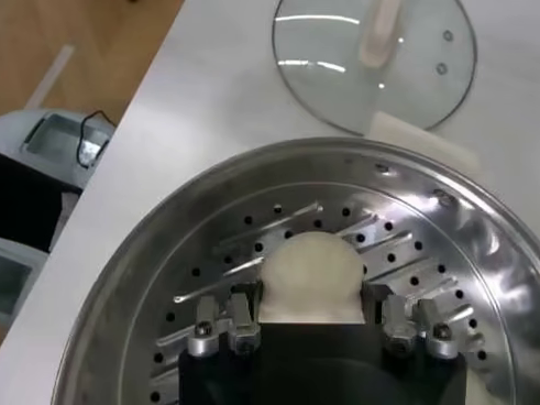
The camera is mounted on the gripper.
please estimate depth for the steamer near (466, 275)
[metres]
0.265 metres

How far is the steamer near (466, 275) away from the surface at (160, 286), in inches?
8.9 inches

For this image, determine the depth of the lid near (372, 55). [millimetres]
446 millimetres

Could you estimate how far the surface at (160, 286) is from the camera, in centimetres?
26.3 centimetres

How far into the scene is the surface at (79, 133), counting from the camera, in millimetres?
1071 millimetres

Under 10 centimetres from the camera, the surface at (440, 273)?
no

